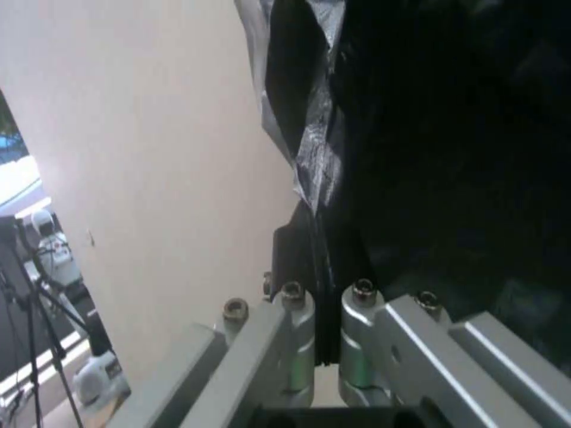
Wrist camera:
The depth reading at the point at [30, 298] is 1.4 metres.
